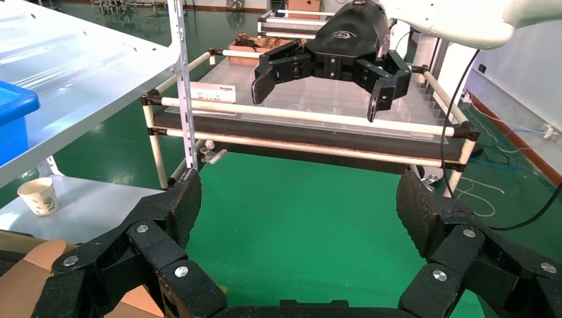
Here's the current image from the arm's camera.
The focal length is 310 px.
Estimate how far from the lens the spot at pixel [146, 204] is. In m, please. Roughly is fine.
Answer:
0.12
Depth estimate for the spot at pixel [176, 125], please. In m, please. Roughly is fine.
Answer:
1.13
Is the spot at pixel [259, 254] in excess of 0.4 m from the lens?
Answer:
yes
How far does the camera sit from the spot at pixel [81, 273]? In m, please. Roughly is fine.
Answer:
0.09
Relative to the camera, is the spot at pixel [357, 252] nearer than the spot at pixel [445, 273]?
Answer:
no
Would you say the spot at pixel [137, 110] lies more than 1.9 m from where the camera is?
Answer:
yes
